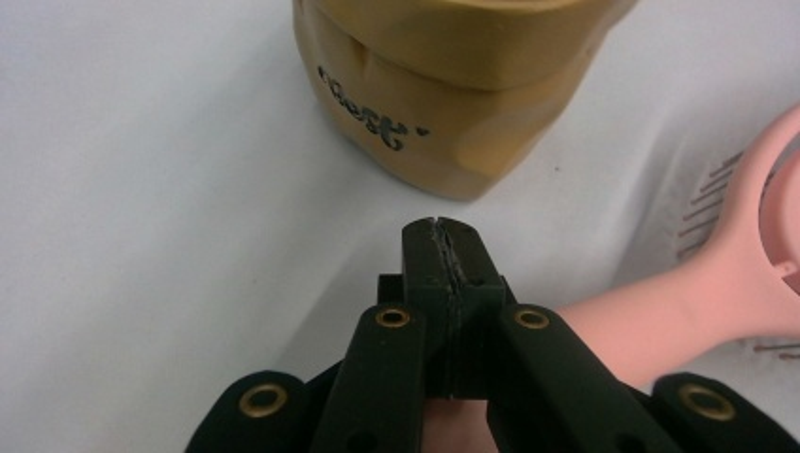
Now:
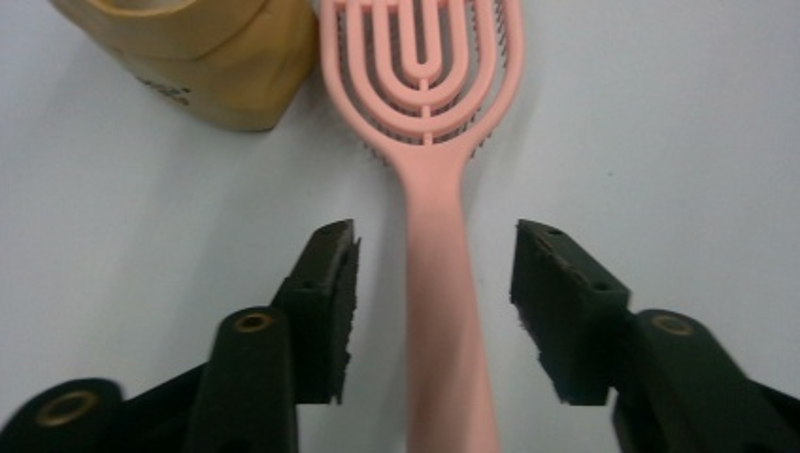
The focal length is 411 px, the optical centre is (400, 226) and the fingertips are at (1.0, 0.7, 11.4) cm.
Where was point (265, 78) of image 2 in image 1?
[518, 140]
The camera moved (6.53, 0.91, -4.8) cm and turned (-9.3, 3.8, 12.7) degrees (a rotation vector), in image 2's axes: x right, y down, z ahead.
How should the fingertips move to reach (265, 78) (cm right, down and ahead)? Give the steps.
Same point in image 1: (518, 140)
Lens distortion: small
Without the rotation = (518, 140) rotated by (9.3, -3.8, -12.7) degrees = (465, 47)
Shift in x = 465 - 265 = 200 px
Pixels from centre = 465 - 400 = 65 px
Depth = (focal length * move right - pixels from centre * move ahead) / shift = (411 * 6.53 - 65 * (-4.8)) / 200 = (2683.83 - (-312)) / 200 = 2995.83 / 200 = 15.0 cm
Right of the camera = (x - centre x) * depth / focal length = (265 - 400) * 15.0 / 411 = -4.9 cm
Down from the camera = (y - centre y) * depth / focal length = (78 - 226) * 15.0 / 411 = -5.4 cm
From the fingertips = (right, down, depth) - fingertips = (-4.9, -5.4, 15.0) - (1.0, 0.7, 11.4) = (-5.9, -6.1, 3.6) cm
If I closed now, would that point be between the fingertips? no
